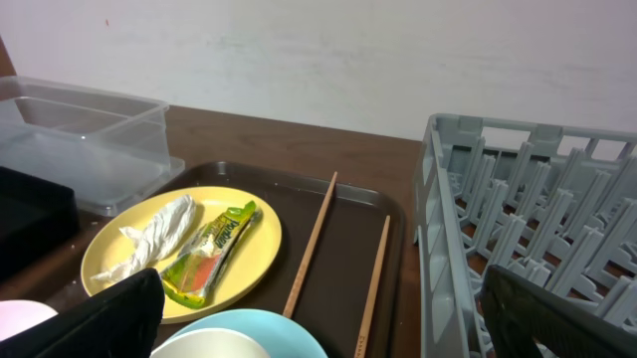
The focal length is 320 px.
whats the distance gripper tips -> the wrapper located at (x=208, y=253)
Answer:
The gap is 0.252 metres.
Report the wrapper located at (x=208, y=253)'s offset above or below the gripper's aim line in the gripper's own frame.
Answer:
Shift 0.130 metres down.
